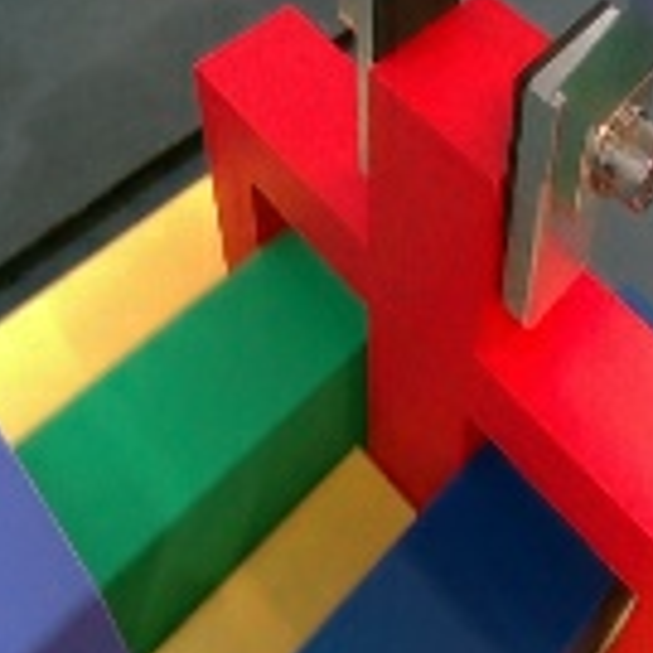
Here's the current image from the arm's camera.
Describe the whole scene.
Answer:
Brightly colored blocks in red, green, yellow and blue sit close together, with red pieces standing above the others. Metal gripper parts reach in from the top and right, one of them beside an upright red piece. The background is a plain dark gray.
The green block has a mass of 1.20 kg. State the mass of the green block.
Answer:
The green block has a mass of 1.20 kg.
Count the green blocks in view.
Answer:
There is one green block.
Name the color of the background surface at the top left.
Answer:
Dark gray
Work out how far the green block at <195, 437> is from the camera's viewpoint. (Unit: millimeters)
Answer:
174 mm, roughly.
